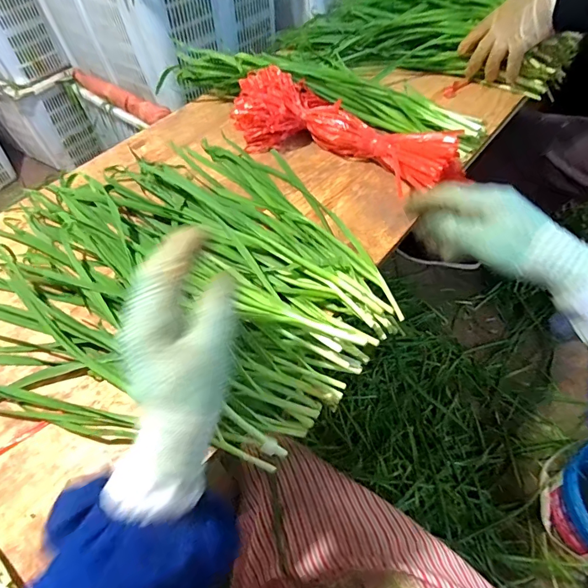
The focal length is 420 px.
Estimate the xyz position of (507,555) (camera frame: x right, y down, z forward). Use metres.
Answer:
(0.396, 0.484, 0.769)

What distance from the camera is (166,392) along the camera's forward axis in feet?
0.78

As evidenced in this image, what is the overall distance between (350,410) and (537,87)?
68.1cm

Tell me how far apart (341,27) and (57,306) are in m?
0.64

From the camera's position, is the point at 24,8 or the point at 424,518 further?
the point at 24,8

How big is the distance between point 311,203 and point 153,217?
19.3cm

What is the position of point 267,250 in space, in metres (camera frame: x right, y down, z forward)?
(-0.028, -0.046, 0.436)

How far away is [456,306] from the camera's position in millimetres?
1132

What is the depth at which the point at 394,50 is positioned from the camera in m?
0.70

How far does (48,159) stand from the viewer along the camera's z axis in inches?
60.97

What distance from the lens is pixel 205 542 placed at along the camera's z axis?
0.23m

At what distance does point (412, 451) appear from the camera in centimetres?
84.6

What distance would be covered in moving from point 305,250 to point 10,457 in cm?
32.3

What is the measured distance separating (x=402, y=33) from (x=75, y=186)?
561 mm

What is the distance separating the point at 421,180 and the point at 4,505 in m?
0.52

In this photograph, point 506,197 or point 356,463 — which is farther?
point 356,463

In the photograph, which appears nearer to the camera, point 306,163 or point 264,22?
point 306,163

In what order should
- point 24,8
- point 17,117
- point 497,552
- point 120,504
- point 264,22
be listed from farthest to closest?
point 17,117, point 24,8, point 264,22, point 497,552, point 120,504

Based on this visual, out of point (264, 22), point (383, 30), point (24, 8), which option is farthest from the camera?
point (24, 8)

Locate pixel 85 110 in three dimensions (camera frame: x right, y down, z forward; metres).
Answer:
(-0.679, -0.598, 1.355)

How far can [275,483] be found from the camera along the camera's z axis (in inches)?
19.64

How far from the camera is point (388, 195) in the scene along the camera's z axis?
52.6cm

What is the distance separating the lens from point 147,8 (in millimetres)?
878
